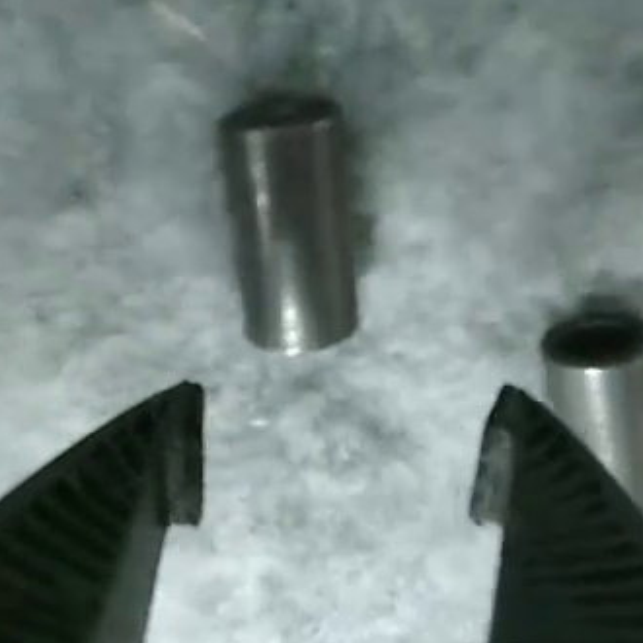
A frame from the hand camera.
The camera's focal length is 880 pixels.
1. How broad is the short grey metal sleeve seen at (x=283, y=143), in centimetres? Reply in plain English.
My estimate is 1.7 centimeters.
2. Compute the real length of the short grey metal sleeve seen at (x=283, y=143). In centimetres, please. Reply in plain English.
around 3.8 centimeters
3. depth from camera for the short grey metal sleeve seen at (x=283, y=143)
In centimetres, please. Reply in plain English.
Estimated at 11.7 centimeters.
